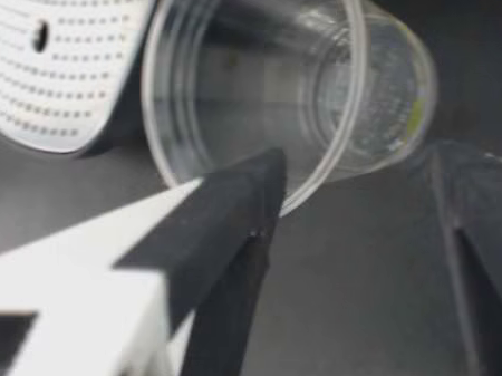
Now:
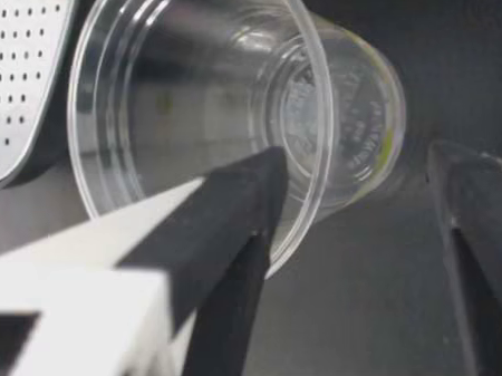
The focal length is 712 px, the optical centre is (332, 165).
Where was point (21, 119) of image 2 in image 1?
[102, 94]
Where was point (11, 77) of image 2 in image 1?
[96, 57]
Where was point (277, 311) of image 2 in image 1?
[312, 270]
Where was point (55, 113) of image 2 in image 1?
[132, 85]
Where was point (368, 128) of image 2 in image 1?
[404, 103]
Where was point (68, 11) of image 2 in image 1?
out of view
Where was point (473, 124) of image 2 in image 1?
[494, 98]
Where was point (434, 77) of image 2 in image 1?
[462, 57]
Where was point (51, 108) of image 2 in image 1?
[129, 81]
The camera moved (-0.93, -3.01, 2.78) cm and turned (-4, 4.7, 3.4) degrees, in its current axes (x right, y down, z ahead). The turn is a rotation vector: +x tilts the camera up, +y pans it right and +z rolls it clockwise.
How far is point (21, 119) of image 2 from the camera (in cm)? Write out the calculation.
In image 1: (102, 94)
Lens distortion: small
Without the rotation = (102, 94) rotated by (4, -4.7, -3.4) degrees = (28, 57)
Shift in y = 57 - 119 = -62 px
Pixels from centre = 57 - 165 = -108 px
Depth = (focal length * move down - pixels from centre * move ahead) / shift = (712 * (-3.01) - (-108) * 2.78) / (-62) = (-2143.12 - (-300.24)) / (-62) = -1842.88 / (-62) = 29.7 cm
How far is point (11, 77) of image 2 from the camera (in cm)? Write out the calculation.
In image 1: (96, 57)
Lens distortion: small
Without the rotation = (96, 57) rotated by (4, -4.7, -3.4) degrees = (18, 18)
Shift in y = 18 - 77 = -59 px
Pixels from centre = 18 - 165 = -147 px
Depth = (focal length * move down - pixels from centre * move ahead) / shift = (712 * (-3.01) - (-147) * 2.78) / (-59) = (-2143.12 - (-408.66)) / (-59) = -1734.46 / (-59) = 29.4 cm
